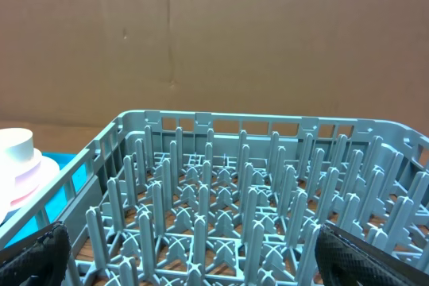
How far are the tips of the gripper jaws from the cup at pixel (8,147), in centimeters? Distance from the claw tips to the cup at pixel (8,147) is estimated at 36.6 cm.
